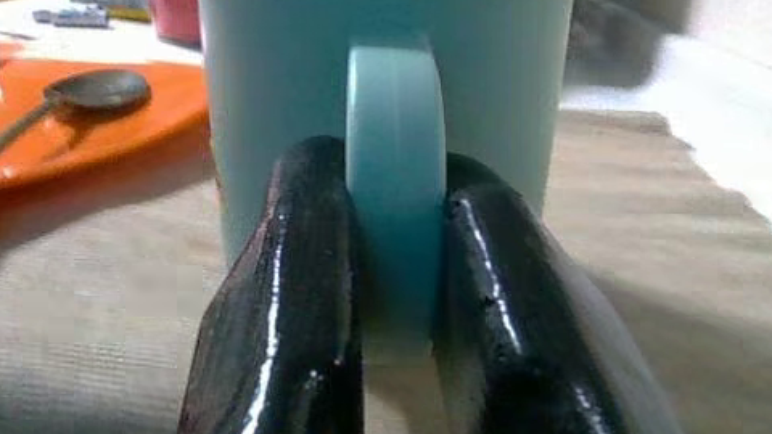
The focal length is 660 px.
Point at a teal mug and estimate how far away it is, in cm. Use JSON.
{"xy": [407, 40], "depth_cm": 10.1}
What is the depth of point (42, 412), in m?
0.122
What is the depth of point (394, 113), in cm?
8.1
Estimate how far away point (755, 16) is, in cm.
27.3
